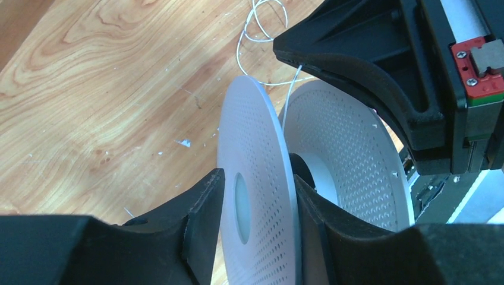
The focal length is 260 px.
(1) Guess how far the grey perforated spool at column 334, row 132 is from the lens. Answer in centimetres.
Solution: 17.4 centimetres
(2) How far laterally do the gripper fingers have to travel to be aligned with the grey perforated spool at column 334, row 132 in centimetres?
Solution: right: 5.3 centimetres
